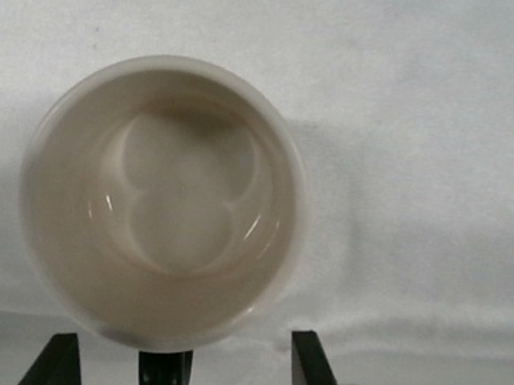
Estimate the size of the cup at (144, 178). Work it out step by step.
Actual span: about 10.9 cm
Edges: (69, 90), (258, 311)
Span in the image = sqrt((258 - 69)^2 + (311 - 90)^2) = 291 px
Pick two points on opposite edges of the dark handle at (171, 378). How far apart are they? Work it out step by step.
Actual span: about 1.8 cm
Edges: (139, 378), (189, 378)
Span in the image = 189 - 139 = 50 px
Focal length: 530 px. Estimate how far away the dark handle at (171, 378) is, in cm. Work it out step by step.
Distance from the camera = focal length * actual span / span in the image = 530 * 1.8 / 50 = 19.1 cm
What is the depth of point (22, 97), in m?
0.258
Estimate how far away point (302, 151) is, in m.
0.253
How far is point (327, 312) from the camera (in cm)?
25.1
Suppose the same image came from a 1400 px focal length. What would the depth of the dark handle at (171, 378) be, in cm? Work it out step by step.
Distance from the camera = focal length * actual span / span in the image = 1400 * 1.8 / 50 = 50.4 cm
